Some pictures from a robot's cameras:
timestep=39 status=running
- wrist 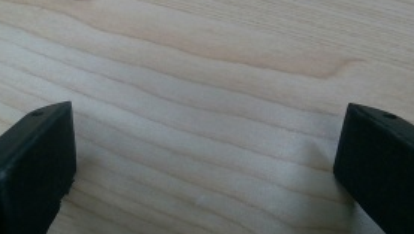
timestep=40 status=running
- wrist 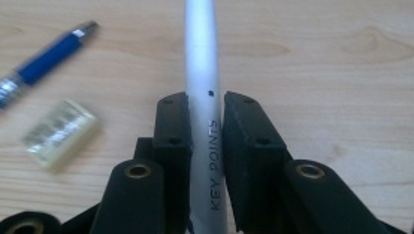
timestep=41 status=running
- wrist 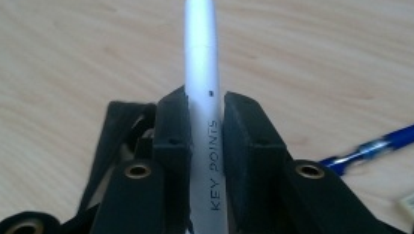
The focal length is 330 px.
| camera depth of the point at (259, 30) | 32cm |
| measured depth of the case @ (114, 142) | 18cm |
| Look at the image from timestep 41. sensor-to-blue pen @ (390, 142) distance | 23cm |
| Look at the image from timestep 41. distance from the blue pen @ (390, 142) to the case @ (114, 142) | 18cm |
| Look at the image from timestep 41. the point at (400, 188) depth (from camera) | 22cm |
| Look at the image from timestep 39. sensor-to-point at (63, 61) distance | 11cm |
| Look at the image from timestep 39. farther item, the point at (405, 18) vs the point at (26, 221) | the point at (405, 18) |
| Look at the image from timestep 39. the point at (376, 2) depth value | 14cm |
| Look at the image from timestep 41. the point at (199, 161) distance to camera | 9cm |
